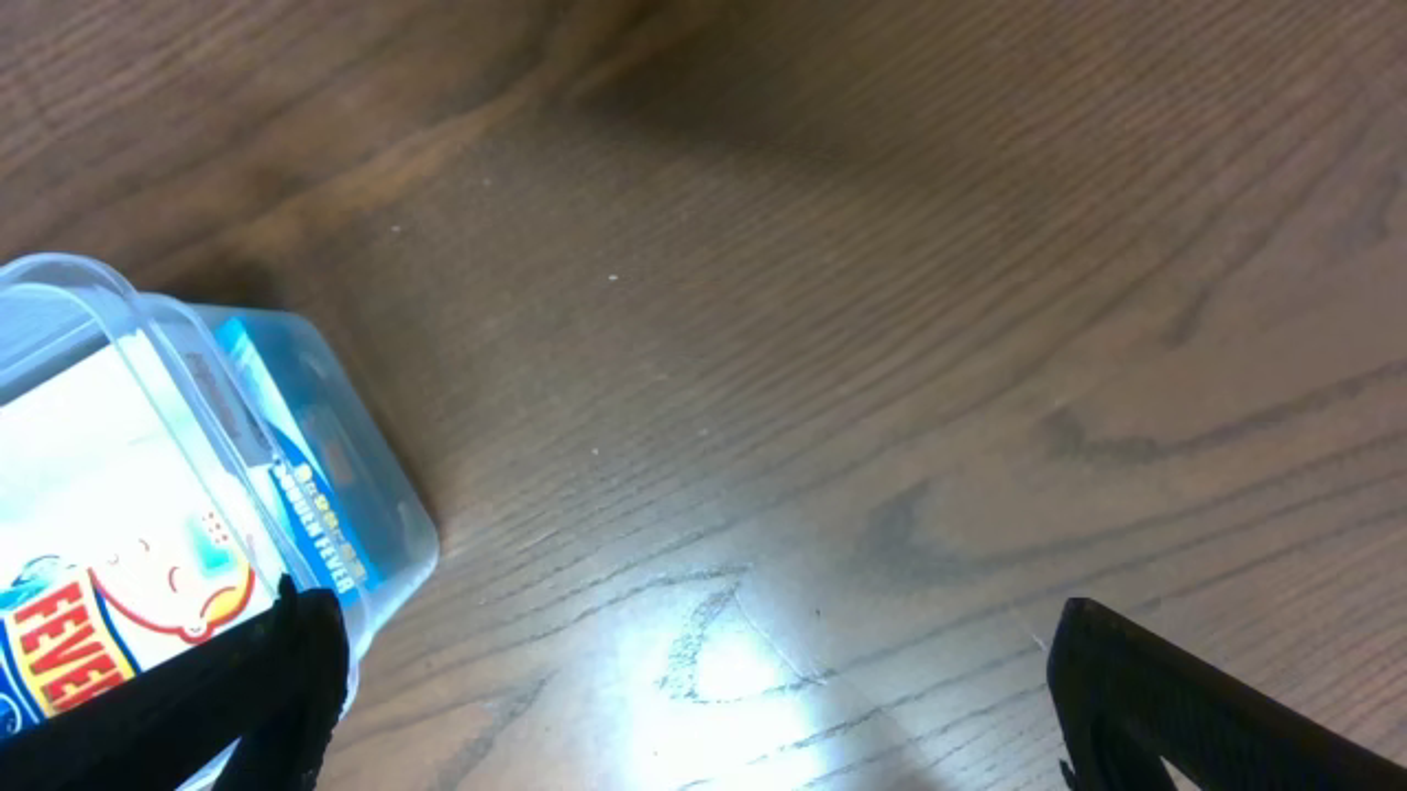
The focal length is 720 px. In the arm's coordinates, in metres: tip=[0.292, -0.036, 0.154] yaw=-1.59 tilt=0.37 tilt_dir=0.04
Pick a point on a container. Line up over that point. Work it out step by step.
Container: pixel (203, 480)
Spot straight below the gripper: (709, 460)
Gap right in the picture ≈ -0.139 m
Gap up in the picture ≈ 0.004 m
Picture right, in the arm's axes = (cos(yaw), sin(yaw)) = (cos(-1.59), sin(-1.59)) = (-0.019, -1.000)
Picture up, in the arm's axes = (-sin(yaw), cos(yaw)) = (1.000, -0.019)
Move = gap right · picture right + gap up · picture up = -0.139 · (-0.019, -1.000) + 0.004 · (1.000, -0.019) = (0.007, 0.139) m
New position = tip + move = (0.292, -0.036) + (0.007, 0.139) = (0.299, 0.103) m
Distance to move = √(0.007² + 0.139²) = 0.139 m
Lined up before moving (within 0.02 m)? 0.139 ≥ 0.02, so no
